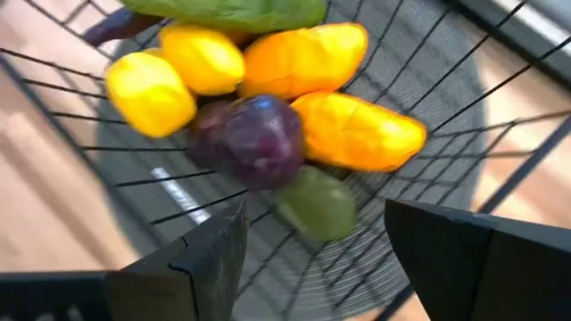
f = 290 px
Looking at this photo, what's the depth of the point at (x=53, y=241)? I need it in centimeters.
28.2 centimeters.
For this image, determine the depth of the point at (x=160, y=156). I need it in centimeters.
28.3 centimeters.
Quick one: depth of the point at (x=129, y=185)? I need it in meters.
0.282 meters.
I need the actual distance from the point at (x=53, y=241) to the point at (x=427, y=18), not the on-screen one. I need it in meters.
0.425 meters.
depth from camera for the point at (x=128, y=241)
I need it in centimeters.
27.6 centimeters.
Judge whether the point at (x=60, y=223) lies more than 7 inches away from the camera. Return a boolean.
True
